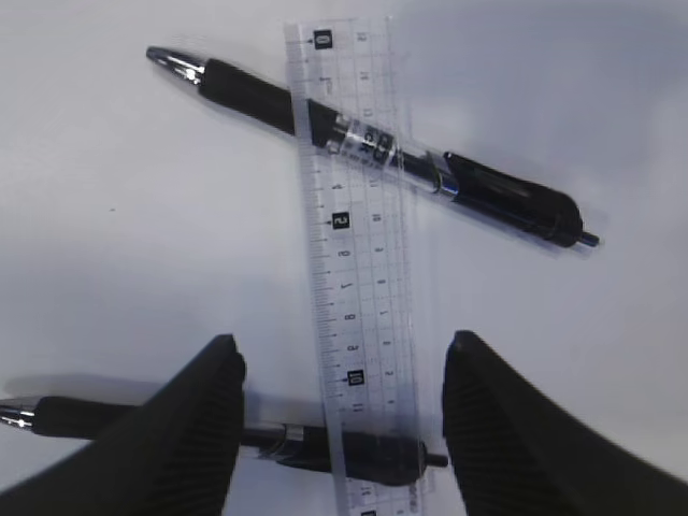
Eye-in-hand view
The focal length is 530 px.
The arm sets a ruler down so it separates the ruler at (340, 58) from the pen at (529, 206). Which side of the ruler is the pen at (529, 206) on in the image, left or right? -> right
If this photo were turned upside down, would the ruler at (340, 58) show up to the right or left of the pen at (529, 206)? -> right
